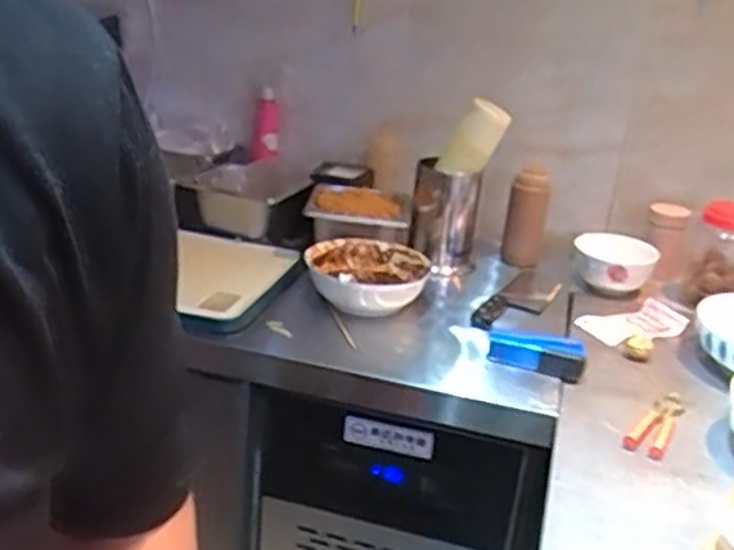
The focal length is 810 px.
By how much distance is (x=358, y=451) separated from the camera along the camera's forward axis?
1026 mm

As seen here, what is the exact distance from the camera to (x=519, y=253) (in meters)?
1.361

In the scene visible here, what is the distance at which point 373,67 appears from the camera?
4.647ft

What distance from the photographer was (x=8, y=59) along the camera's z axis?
0.211m

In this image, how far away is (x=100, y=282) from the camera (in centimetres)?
24.4

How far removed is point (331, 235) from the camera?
125.5cm

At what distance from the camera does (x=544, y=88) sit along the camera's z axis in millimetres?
1386

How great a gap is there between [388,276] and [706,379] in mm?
453

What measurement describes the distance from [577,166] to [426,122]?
0.275m

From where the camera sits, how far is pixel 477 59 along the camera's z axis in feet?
4.609

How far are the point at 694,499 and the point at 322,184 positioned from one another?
758mm

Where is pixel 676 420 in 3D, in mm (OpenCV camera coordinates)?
(356, 168, 936)

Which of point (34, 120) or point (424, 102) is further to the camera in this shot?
point (424, 102)

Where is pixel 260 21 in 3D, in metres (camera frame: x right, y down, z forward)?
(-0.188, -0.446, 1.433)

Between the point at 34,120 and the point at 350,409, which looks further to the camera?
the point at 350,409

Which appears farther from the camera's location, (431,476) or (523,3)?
(523,3)

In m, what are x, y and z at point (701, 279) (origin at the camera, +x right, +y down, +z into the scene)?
(0.519, 0.007, 1.264)

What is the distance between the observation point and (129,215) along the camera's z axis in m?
0.243

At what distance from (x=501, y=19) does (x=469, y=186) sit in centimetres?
30.4

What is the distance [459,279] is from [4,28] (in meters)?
1.144

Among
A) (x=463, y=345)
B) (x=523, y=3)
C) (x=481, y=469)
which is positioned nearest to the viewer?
(x=481, y=469)

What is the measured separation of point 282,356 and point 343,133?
1.771 ft

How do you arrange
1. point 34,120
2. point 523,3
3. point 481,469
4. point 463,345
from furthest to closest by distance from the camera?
1. point 523,3
2. point 463,345
3. point 481,469
4. point 34,120
